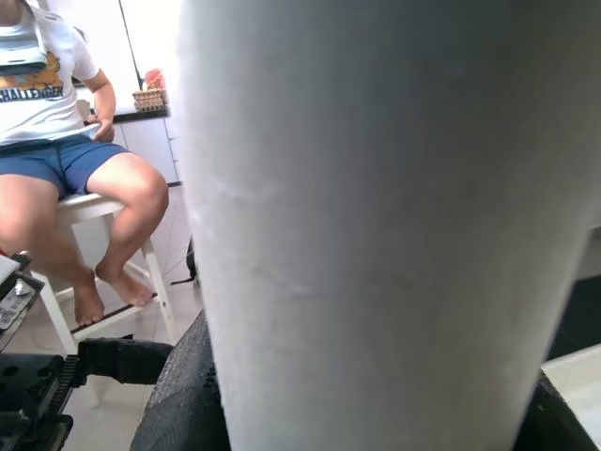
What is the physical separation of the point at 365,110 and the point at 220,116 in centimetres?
1.8

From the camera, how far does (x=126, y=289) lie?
121.6 centimetres

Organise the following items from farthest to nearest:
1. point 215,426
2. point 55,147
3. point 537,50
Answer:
point 55,147 > point 215,426 > point 537,50

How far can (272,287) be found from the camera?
5.2cm

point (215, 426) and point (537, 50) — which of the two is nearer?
point (537, 50)

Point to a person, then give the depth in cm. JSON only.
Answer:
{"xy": [65, 149], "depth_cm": 108.5}

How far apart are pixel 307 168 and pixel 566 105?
0.100ft

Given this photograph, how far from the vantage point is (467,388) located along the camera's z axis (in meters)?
0.056

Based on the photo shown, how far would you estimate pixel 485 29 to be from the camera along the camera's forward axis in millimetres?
40

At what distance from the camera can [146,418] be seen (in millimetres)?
61

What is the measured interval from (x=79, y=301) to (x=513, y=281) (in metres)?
1.331

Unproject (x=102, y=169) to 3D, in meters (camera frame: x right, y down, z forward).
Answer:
(-0.536, -0.144, 1.041)

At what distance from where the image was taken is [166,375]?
65 millimetres

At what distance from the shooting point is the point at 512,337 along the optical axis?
0.055 m

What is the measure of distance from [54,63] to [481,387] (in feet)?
4.563

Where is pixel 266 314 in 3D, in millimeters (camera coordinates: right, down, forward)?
(-5, 13, 54)

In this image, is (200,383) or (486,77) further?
(200,383)

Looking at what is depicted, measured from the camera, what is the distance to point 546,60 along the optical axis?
1.64 inches
